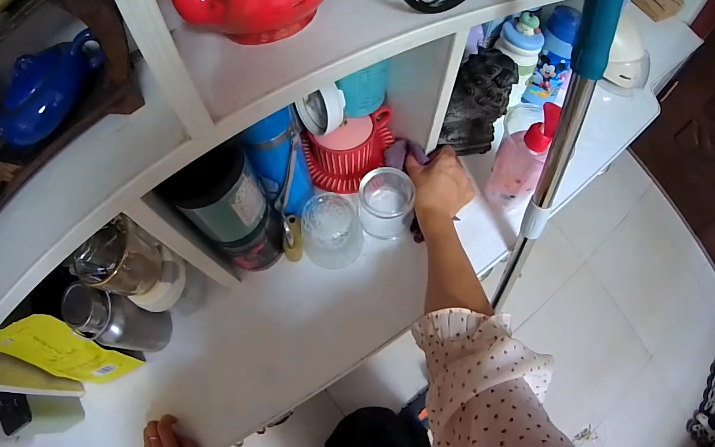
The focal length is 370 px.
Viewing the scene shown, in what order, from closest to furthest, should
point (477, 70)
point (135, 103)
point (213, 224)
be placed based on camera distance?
point (135, 103)
point (213, 224)
point (477, 70)

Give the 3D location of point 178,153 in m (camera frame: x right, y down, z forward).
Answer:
(-0.126, -0.049, 0.233)

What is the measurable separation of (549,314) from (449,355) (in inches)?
49.60

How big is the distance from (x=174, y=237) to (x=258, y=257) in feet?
0.462

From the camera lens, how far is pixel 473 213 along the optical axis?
506mm

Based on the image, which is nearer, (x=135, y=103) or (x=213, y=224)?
(x=135, y=103)

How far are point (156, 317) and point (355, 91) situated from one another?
0.381m

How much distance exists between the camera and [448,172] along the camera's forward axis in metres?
0.462

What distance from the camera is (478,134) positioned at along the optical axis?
51.1cm

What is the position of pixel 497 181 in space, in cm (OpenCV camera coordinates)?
(18.5, -5.7, 45.9)

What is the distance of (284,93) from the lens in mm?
250

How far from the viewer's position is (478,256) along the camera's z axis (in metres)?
0.494

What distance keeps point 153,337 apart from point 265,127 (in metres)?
0.312

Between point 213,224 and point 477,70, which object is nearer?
point 213,224

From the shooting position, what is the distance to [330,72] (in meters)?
0.259

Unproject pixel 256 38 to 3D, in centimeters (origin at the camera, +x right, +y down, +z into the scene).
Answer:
(-9.0, -15.9, 28.0)

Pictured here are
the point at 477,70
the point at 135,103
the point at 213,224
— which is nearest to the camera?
the point at 135,103

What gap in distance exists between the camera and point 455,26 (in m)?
0.295

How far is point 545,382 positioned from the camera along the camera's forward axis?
1.018 ft

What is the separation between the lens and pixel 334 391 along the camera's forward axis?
123.6 cm

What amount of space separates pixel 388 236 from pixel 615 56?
63.8cm

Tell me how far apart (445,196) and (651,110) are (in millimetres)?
600
